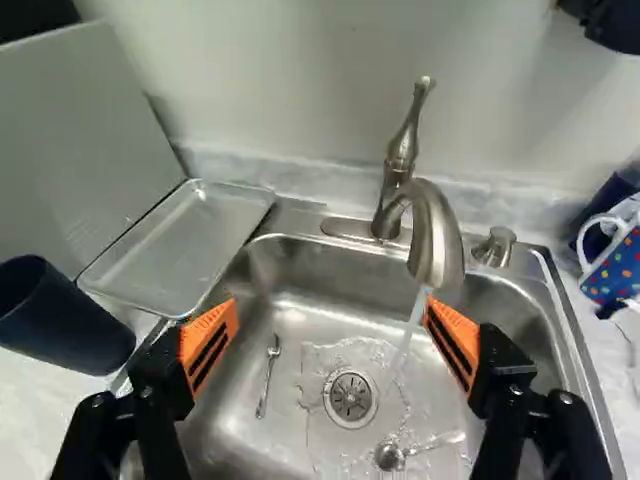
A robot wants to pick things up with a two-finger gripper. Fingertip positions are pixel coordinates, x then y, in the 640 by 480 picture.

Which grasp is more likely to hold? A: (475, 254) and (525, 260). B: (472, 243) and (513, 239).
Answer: B

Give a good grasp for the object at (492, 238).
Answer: [[472, 242], [519, 247]]

